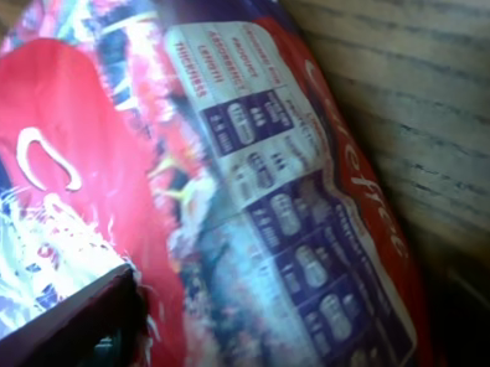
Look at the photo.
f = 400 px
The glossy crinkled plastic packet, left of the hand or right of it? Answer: Left.
